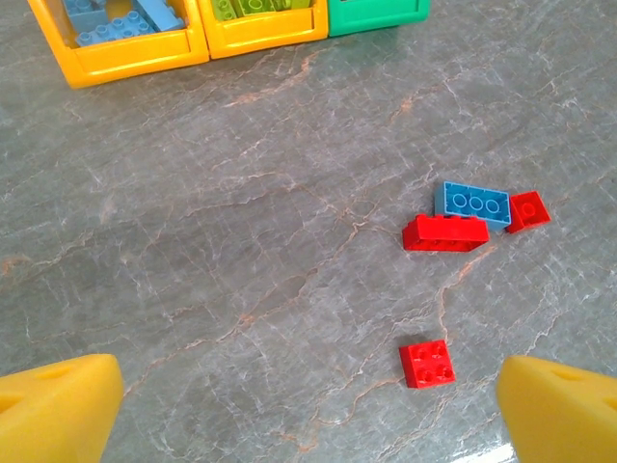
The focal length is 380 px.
If this photo were flipped upside down, would the blue lego at (455,198) appear above the blue brick at (84,14)?
yes
If the blue brick at (84,14) were moved to the opposite side of the gripper, would it then be to the right of the gripper from the camera's view?
yes
Which half of the photo could be discarded by mistake without losing the blue brick at (84,14), left or right?
right
